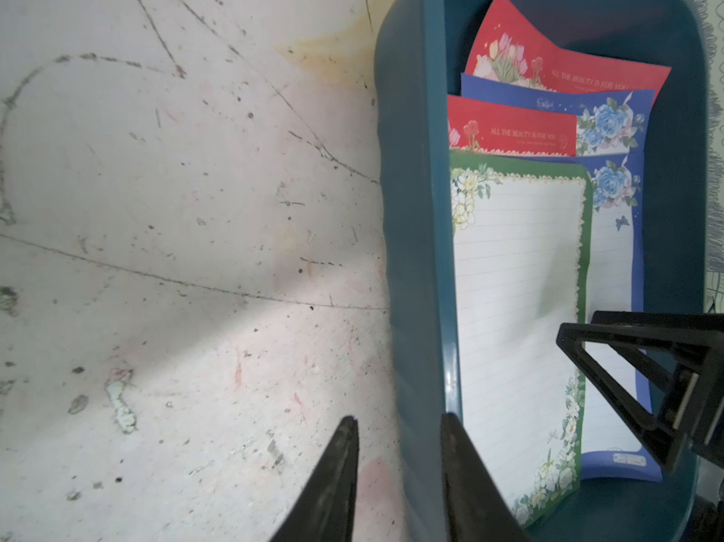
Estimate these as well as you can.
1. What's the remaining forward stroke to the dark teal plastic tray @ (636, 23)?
7.4 inches forward.
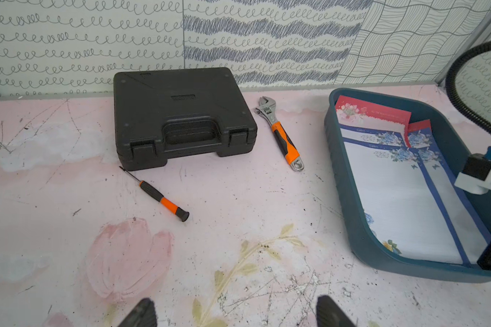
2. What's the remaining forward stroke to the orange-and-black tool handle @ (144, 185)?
10.6 inches forward.
